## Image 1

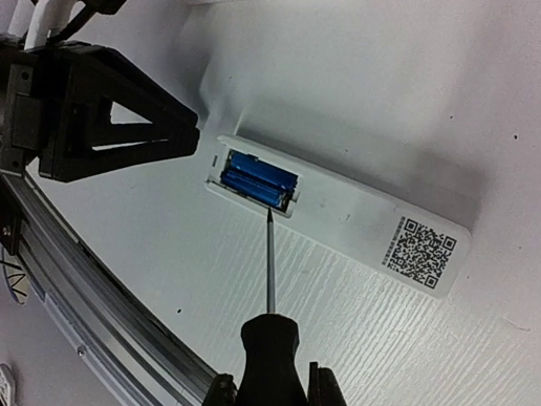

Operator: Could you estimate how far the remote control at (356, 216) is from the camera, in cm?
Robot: 16.9 centimeters.
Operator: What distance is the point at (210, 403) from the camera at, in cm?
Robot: It's roughly 7.5 centimeters from the lens.
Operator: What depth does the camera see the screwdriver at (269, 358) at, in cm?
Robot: About 9.0 centimeters.
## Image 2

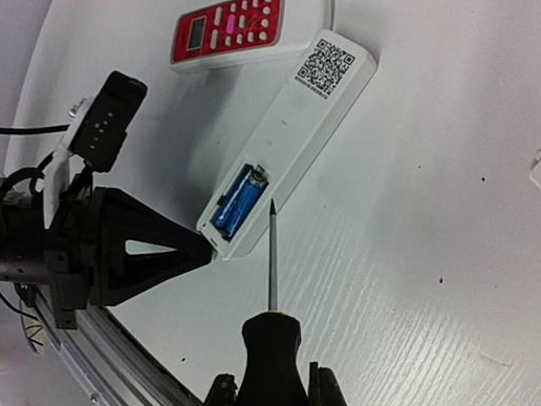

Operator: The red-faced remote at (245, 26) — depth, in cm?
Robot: Maybe 22.0 centimeters.
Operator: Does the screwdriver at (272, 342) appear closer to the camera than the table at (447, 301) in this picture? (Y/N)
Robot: Y
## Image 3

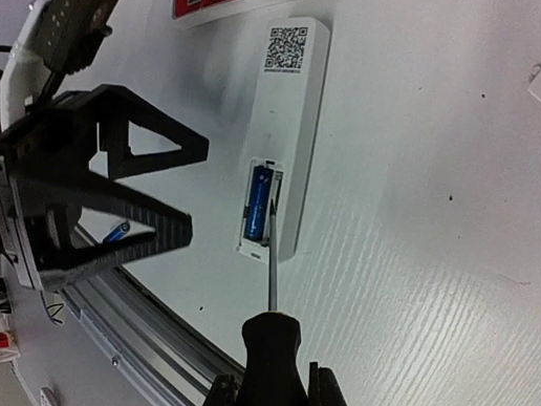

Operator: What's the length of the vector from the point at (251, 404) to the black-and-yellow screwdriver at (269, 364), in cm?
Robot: I'd say 1.3 centimeters.
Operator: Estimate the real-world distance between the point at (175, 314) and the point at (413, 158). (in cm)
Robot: I'd say 23.4 centimeters.
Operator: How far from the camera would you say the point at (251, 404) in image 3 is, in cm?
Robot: 7.6 centimeters.
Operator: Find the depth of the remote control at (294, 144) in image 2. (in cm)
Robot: The remote control at (294, 144) in image 2 sits about 19.6 centimeters away.
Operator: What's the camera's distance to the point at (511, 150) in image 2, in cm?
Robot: Estimated at 15.1 centimeters.
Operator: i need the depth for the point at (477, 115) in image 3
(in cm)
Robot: 15.9 centimeters.
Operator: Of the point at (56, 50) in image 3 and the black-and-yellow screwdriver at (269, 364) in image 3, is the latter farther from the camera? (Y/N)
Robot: N
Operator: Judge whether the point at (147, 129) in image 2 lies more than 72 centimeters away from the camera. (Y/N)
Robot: N
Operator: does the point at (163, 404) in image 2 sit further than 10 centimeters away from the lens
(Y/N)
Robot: Y
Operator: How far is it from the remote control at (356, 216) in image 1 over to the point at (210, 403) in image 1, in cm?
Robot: It comes to 11.7 centimeters.
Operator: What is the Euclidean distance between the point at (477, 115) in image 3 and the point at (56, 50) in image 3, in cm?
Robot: 20.7 centimeters or so.
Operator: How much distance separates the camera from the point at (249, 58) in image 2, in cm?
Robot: The depth is 22.3 centimeters.
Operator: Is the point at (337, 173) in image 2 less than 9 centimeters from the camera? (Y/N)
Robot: N
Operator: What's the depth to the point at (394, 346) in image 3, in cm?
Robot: Maybe 19.1 centimeters.
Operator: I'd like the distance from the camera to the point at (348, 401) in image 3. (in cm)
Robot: It's about 20.9 centimeters away.
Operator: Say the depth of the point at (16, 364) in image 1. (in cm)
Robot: Estimated at 45.2 centimeters.
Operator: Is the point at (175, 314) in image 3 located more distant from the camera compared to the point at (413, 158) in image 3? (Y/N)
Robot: Y
